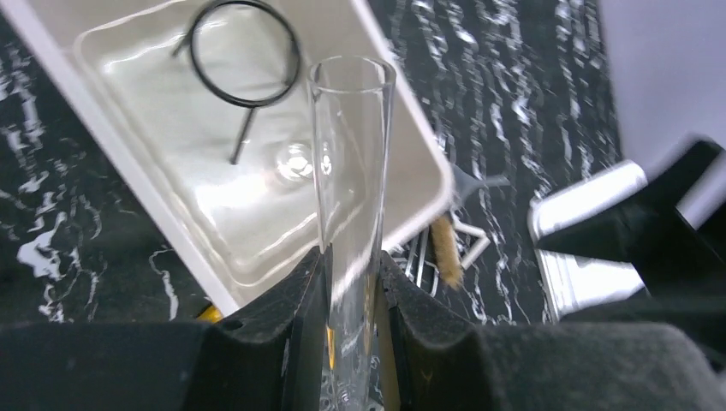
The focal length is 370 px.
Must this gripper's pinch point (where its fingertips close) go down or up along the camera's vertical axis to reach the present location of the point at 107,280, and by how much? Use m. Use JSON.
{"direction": "down", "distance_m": 0.047}

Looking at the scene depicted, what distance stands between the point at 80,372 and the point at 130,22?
378 millimetres

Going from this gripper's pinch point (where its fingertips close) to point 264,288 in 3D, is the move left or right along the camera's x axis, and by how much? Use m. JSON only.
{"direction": "left", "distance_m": 0.022}

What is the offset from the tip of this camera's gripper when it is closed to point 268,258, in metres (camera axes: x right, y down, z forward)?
(-0.092, 0.035, 0.246)

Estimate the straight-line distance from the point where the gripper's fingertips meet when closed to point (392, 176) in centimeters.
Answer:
21.8

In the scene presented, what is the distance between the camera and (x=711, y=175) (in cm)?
22.6

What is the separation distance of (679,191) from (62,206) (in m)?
0.475

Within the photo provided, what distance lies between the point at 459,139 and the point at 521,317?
28.0 centimetres

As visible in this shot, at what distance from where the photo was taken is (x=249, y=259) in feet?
1.267

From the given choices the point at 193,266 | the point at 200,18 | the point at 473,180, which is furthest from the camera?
the point at 473,180

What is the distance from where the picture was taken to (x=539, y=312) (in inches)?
22.29

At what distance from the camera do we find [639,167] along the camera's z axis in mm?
659

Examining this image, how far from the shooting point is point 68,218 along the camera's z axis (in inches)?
12.75

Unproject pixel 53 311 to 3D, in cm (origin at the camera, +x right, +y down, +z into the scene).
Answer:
(-26.4, 8.9, 31.8)

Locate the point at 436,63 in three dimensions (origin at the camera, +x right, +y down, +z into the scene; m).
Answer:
(0.107, -0.195, 0.494)

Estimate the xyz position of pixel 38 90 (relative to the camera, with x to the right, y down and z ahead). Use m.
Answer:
(-0.276, -0.103, 0.317)

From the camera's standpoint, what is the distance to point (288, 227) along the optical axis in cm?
40.4

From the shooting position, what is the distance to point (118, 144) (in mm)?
218

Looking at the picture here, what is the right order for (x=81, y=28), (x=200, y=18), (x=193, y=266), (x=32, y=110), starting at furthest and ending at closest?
(x=32, y=110) → (x=81, y=28) → (x=200, y=18) → (x=193, y=266)

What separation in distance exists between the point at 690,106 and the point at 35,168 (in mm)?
874

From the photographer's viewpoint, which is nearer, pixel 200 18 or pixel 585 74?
pixel 200 18

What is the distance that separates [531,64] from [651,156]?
30.1cm

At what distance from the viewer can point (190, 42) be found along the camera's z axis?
25.3 cm

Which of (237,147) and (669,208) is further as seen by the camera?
(237,147)

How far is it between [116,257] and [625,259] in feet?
1.397

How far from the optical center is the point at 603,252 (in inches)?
10.61

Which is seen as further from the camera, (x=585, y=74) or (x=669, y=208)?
(x=585, y=74)
